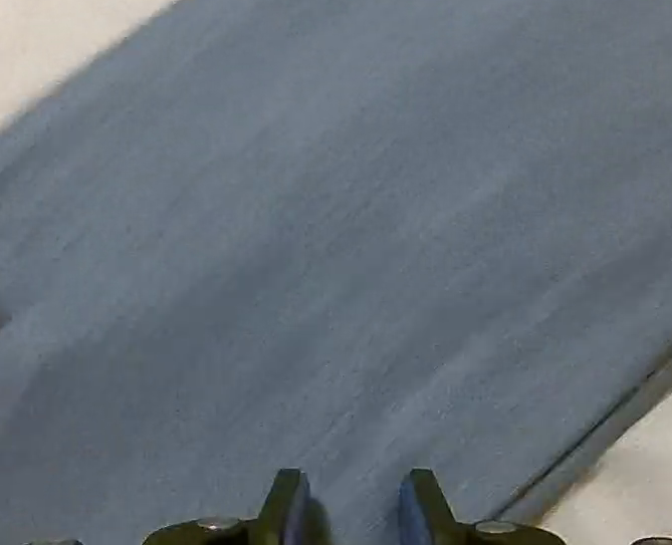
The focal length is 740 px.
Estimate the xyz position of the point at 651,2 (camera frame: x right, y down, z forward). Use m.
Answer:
(0.114, -0.100, 0.246)

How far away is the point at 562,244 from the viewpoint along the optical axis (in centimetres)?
21.8

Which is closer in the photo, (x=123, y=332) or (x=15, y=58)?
(x=123, y=332)

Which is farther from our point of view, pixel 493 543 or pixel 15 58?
pixel 15 58

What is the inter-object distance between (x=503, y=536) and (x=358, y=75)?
0.183m

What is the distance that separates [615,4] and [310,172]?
0.127 m

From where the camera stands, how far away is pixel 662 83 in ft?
0.773

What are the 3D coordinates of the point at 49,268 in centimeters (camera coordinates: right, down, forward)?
(-9.0, -0.2, 22.7)

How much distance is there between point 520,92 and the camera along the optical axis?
0.238m

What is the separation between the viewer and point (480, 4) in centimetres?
25.2

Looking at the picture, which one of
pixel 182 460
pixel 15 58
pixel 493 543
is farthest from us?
pixel 15 58

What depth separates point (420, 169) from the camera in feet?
0.753

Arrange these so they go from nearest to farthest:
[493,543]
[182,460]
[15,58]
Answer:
[493,543] → [182,460] → [15,58]

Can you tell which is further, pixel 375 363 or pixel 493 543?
pixel 375 363

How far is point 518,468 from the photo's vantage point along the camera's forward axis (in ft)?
0.641

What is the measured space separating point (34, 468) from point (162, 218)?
8.5 cm

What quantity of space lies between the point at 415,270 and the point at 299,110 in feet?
0.223

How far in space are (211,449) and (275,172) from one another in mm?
87

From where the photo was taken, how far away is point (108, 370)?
211 mm

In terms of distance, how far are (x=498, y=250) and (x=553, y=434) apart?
0.056 m

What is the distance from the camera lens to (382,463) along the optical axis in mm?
196

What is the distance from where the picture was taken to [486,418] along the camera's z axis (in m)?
0.201

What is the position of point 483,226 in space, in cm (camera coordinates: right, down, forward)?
(4.4, -1.4, 22.0)
